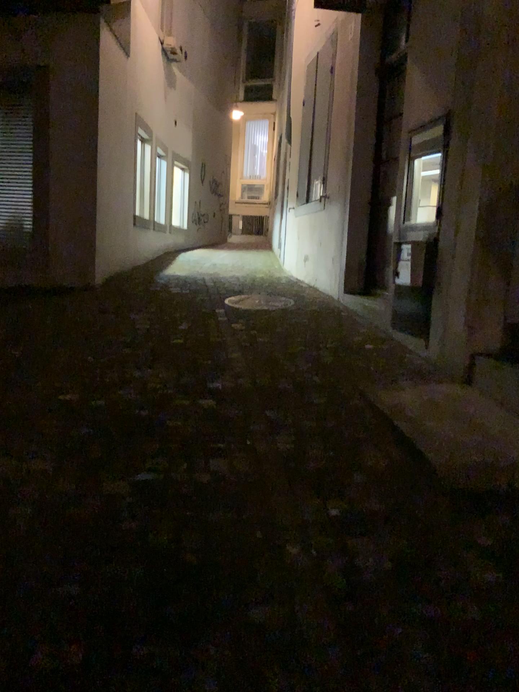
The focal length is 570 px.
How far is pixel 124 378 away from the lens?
10.9ft

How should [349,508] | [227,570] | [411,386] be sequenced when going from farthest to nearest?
[411,386], [349,508], [227,570]

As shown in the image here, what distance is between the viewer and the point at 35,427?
258 cm

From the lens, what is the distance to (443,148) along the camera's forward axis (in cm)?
368

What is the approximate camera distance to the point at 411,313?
419 centimetres

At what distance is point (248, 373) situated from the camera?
3529 millimetres

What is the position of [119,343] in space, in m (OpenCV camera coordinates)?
(-0.99, 0.03, 4.08)

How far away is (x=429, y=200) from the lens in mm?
3859

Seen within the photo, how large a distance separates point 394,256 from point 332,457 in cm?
233

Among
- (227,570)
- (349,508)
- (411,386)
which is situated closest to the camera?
(227,570)

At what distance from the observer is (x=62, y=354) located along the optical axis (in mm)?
3758

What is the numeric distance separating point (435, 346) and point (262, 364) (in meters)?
1.16

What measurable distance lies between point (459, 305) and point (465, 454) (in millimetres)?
1391

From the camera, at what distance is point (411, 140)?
4.20 metres

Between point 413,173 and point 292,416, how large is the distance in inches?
86.9

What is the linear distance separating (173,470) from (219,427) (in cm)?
46

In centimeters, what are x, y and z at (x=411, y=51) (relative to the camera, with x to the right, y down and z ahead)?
(114, -214, 428)

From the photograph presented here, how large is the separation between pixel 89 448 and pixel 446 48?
10.8 ft

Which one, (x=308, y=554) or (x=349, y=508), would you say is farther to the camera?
(x=349, y=508)

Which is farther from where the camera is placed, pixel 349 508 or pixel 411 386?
pixel 411 386

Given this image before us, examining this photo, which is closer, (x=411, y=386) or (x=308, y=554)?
(x=308, y=554)

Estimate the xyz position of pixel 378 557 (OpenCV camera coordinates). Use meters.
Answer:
(0.39, 0.71, 1.87)

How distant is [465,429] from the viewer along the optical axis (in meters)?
2.58
